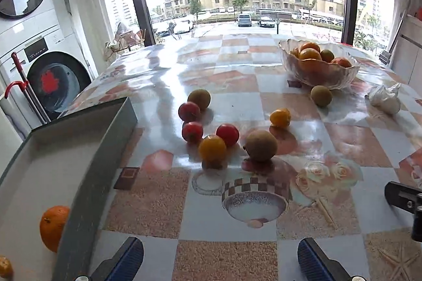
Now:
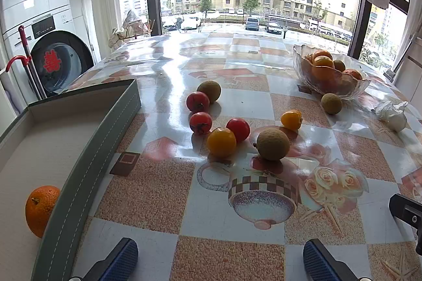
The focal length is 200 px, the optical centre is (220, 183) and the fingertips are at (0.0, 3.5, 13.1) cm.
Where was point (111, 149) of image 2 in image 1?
[113, 165]
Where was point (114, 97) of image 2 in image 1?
[110, 116]
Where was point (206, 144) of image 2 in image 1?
[199, 152]
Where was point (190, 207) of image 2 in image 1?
[187, 213]
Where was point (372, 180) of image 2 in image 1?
[366, 168]
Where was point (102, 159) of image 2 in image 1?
[105, 176]
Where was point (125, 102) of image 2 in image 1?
[121, 119]
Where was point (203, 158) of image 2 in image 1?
[198, 165]
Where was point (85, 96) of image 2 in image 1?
[83, 117]
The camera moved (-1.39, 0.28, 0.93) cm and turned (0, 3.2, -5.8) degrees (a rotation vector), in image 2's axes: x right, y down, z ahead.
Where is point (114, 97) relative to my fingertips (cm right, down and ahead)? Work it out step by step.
In image 1: (110, 116)
Lens distortion: too large to triangulate
Depth ≈ 19.3 cm
Right of the camera ≈ -12.2 cm
Down from the camera ≈ -9.9 cm
From the fingertips = (right, down, depth) - fingertips = (-12.2, -9.9, 19.3) - (0.0, 3.5, 13.1) = (-12.2, -13.4, 6.2) cm
Would the fingertips close on that exact spot? no
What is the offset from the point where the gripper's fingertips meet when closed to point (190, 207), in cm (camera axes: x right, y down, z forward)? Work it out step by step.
In image 1: (187, 213)
Lens distortion: small
With the camera's turn undone = (187, 213) rotated by (0, -3.2, 5.8) degrees = (173, 209)
Parallax in x = 173 - 190 = -17 px
Pixels from centre = 173 - 220 = -47 px
Depth = (focal length · move right - pixels from centre · move ahead) / parallax = (200 · (-1.39) - (-47) · 0.93) / (-17) = (-278 - (-43.71)) / (-17) = -234.29 / (-17) = 13.8 cm
Right of the camera = (x - centre x) · depth / focal length = (190 - 220) · 13.8 / 200 = -2.1 cm
Down from the camera = (y - centre y) · depth / focal length = (207 - 183) · 13.8 / 200 = 1.7 cm
From the fingertips = (right, down, depth) - fingertips = (-2.1, 1.7, 13.8) - (0.0, 3.5, 13.1) = (-2.1, -1.8, 0.7) cm
Would the fingertips close on that exact spot? maybe
